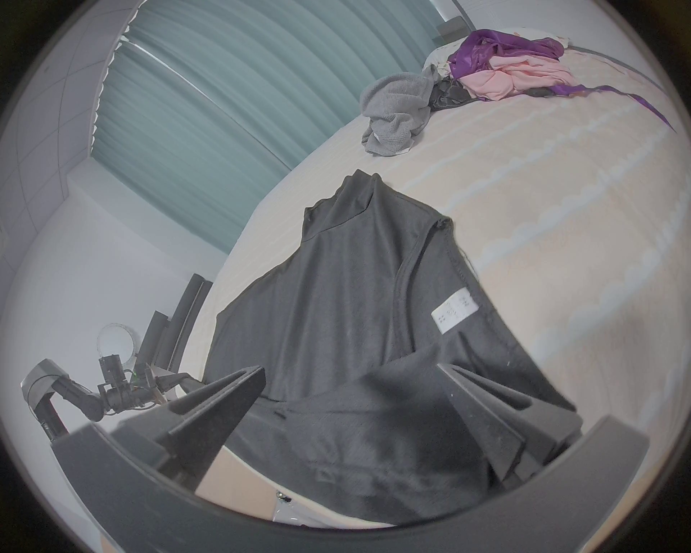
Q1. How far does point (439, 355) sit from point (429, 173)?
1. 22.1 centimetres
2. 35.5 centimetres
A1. 1

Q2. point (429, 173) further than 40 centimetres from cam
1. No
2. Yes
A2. 1

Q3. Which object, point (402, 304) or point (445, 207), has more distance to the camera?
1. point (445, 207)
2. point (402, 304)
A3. 1

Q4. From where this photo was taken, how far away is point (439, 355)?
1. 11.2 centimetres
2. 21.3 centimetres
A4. 1

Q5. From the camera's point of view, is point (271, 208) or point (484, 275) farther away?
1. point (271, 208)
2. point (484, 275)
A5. 1

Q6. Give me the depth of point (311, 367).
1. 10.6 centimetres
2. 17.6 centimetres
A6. 2

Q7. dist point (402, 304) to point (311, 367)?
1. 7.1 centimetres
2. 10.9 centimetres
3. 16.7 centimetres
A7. 2

